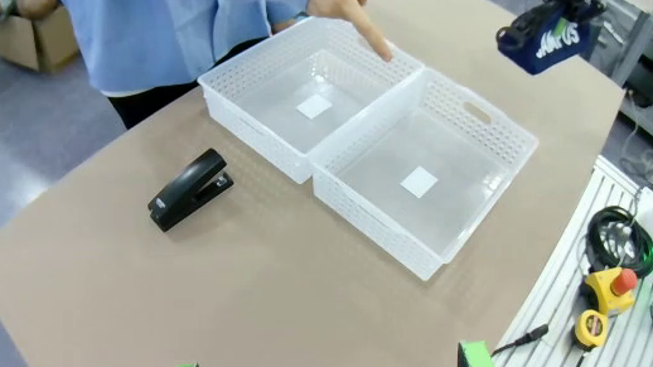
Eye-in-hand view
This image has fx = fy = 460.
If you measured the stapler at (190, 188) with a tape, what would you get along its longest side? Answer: 115 millimetres
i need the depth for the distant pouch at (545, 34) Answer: 548 millimetres
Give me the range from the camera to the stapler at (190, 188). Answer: 561 millimetres
